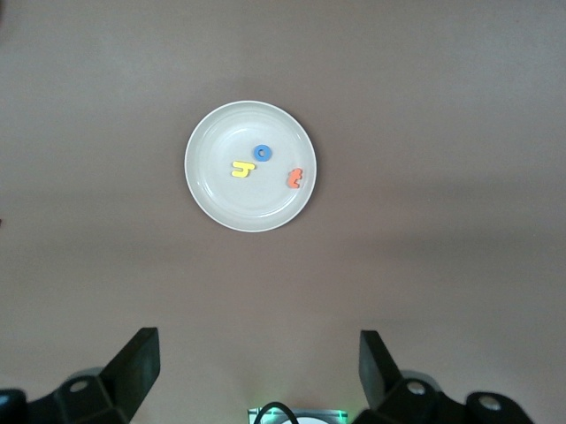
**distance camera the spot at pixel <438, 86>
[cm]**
about 48.9 centimetres

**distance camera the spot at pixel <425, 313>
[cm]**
about 59.4 centimetres

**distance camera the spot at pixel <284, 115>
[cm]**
about 49.1 centimetres

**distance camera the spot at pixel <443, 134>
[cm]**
about 50.7 centimetres

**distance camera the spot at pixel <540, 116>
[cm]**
about 49.2 centimetres

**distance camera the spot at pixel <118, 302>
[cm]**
about 62.9 centimetres

